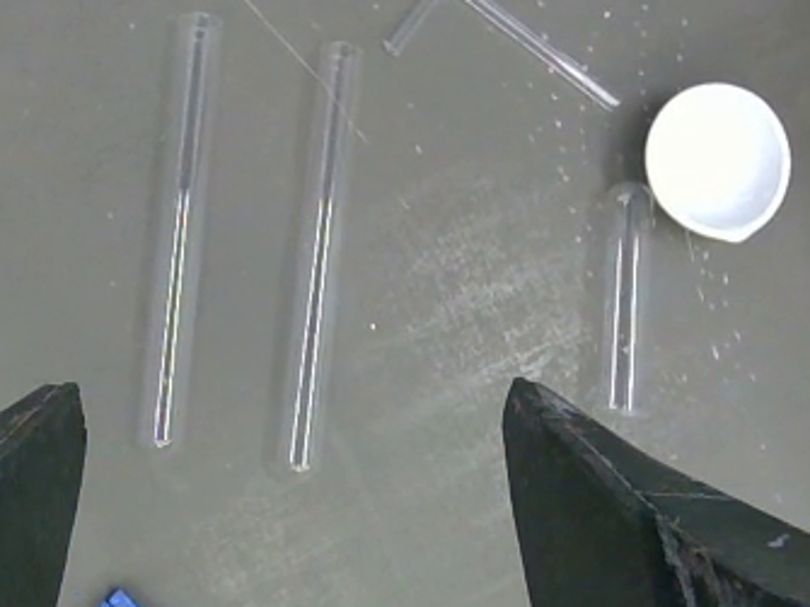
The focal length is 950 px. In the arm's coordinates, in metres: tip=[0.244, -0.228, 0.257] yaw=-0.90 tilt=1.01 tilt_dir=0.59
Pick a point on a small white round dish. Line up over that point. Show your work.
Small white round dish: pixel (719, 153)
Going straight down, the gripper lands at: (221, 409)
Gap right in the picture ≈ 0.212 m
Gap up in the picture ≈ 0.109 m
Picture right, in the arm's axes = (cos(yaw), sin(yaw)) = (cos(-0.90), sin(-0.90)) = (0.622, -0.783)
Picture up, in the arm's axes = (-sin(yaw), cos(yaw)) = (0.783, 0.622)
Move = gap right × picture right + gap up × picture up = 0.212 × (0.622, -0.783) + 0.109 × (0.783, 0.622) = (0.217, -0.098) m
Target = tip + move = (0.244, -0.228) + (0.217, -0.098) = (0.461, -0.326) m
Length of the move = √(0.217² + (-0.098)²) = 0.238 m
Lined up already (within 0.02 m)? 0.238 ≥ 0.02, so no
